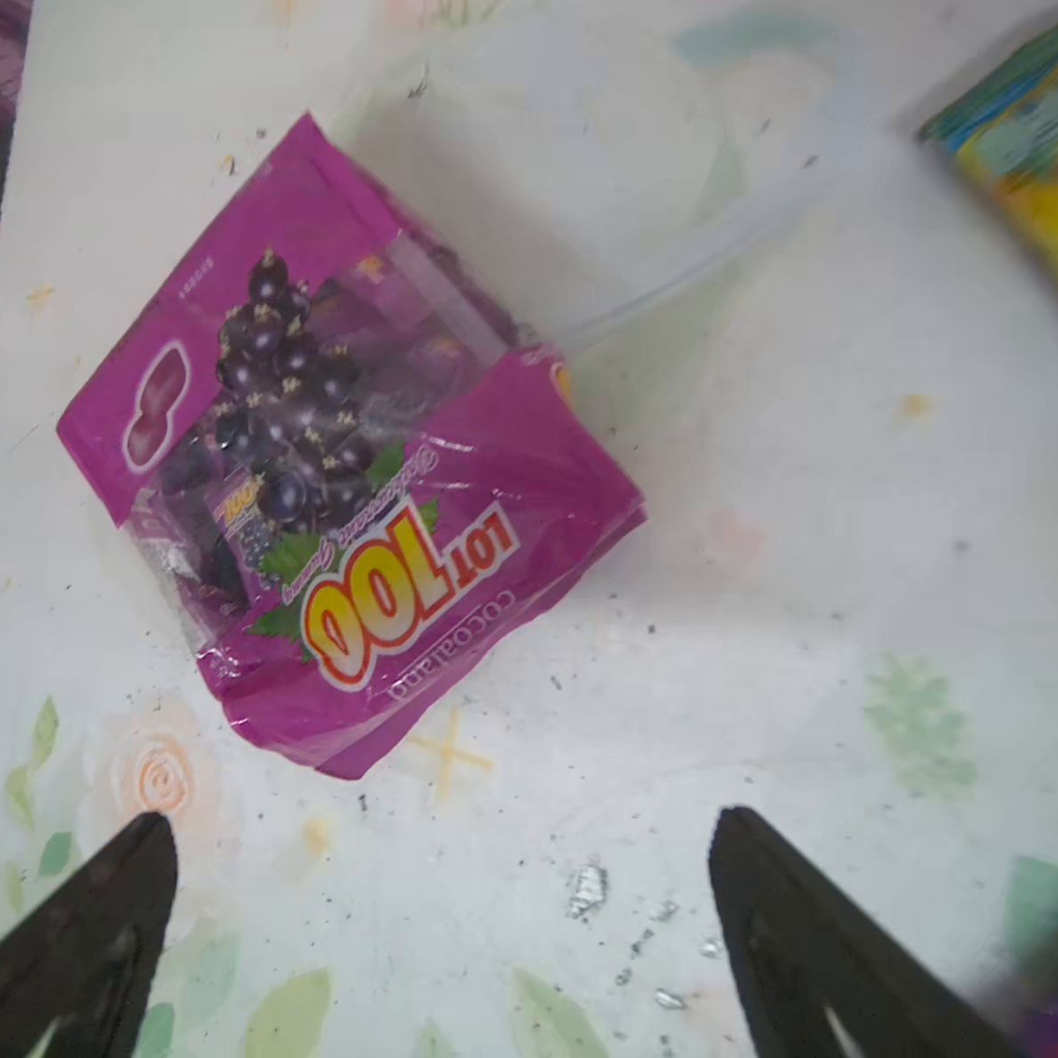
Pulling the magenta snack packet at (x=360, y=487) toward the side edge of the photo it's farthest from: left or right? right
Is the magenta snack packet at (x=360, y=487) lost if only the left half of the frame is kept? no
